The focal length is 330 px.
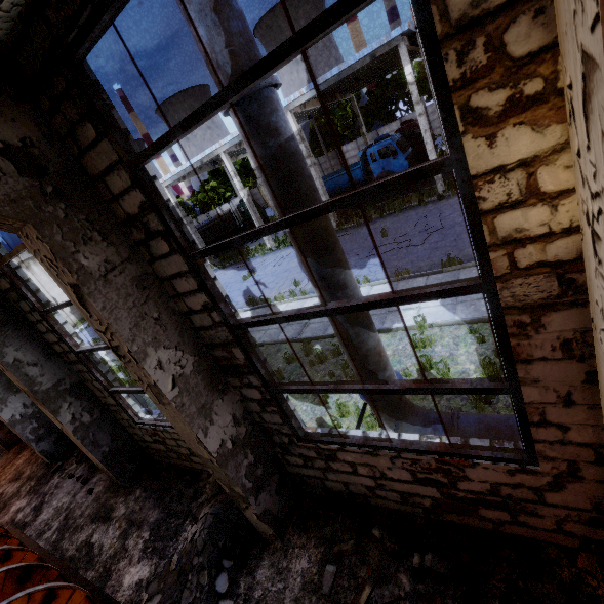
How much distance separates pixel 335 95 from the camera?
26166 mm

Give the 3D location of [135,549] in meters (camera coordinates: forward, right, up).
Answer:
(6.25, -3.14, -4.67)

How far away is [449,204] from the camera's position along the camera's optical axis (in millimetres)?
16544

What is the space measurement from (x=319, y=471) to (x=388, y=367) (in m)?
1.90

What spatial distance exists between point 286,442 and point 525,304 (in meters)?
3.80

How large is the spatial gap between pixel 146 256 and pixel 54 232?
91cm

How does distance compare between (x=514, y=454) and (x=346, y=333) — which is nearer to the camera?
(x=514, y=454)

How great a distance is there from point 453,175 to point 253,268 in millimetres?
13671

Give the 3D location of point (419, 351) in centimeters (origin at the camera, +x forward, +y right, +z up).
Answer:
(801, 286, -119)

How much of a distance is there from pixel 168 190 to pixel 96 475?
78.7 feet

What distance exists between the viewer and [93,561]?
6.49 metres

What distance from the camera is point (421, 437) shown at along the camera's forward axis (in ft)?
13.3

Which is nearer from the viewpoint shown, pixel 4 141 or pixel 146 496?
pixel 4 141

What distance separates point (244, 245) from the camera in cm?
3266

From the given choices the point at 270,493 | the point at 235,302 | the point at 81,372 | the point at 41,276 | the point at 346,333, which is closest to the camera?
the point at 346,333

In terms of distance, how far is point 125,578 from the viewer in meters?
5.83

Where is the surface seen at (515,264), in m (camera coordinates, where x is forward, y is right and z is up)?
(2.28, 1.48, 0.26)

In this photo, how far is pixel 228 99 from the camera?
250cm

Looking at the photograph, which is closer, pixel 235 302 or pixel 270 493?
pixel 270 493

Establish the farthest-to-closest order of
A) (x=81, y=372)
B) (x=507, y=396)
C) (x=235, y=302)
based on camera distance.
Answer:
(x=235, y=302) > (x=81, y=372) > (x=507, y=396)

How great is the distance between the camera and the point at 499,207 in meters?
2.13

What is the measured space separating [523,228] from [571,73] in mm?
878

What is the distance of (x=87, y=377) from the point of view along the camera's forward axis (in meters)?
6.97
